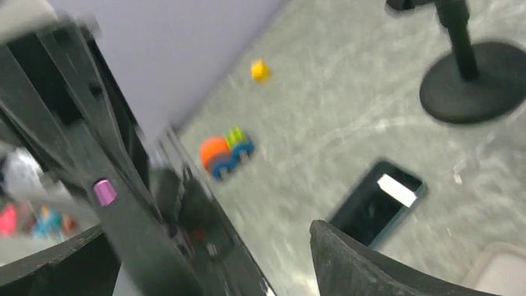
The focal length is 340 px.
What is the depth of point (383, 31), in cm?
50.9
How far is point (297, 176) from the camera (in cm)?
51.2
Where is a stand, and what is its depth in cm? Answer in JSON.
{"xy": [478, 85], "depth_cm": 37.2}
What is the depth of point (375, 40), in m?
0.514
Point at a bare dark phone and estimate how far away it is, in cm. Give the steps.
Pixel: (383, 198)
Opposite edges: (356, 185), (400, 222)
Size in the image = √((400 - 356)² + (222 - 185)²) = 57 px
True size ≈ 7.1 cm
Distance = focal length · true size / size in the image = 340 · 7.1 / 57 = 42.4 cm
